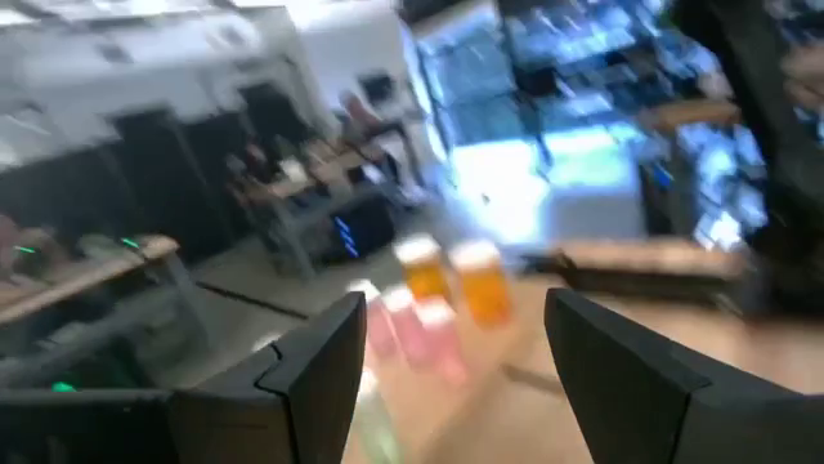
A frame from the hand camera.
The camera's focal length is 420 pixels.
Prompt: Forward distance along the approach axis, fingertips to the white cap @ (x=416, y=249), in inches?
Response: 12.7 inches

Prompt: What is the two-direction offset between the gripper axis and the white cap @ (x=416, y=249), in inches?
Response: Left 0.4 inches and down 4.4 inches

